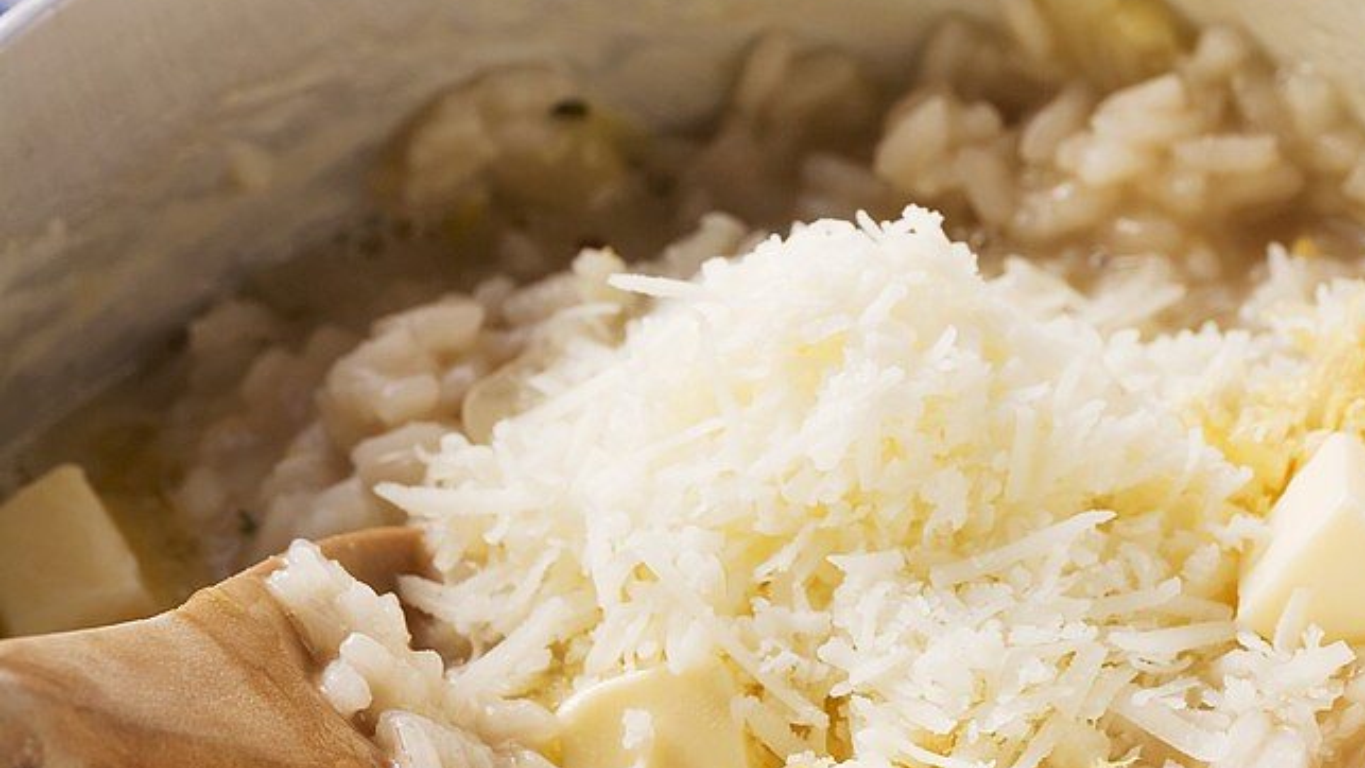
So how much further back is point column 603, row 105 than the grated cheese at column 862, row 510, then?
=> 93 mm.
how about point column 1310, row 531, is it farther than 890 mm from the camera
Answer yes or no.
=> No.
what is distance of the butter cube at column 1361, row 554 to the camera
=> 405 mm.
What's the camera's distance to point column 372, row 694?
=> 393 mm.
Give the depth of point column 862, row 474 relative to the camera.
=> 403 mm.
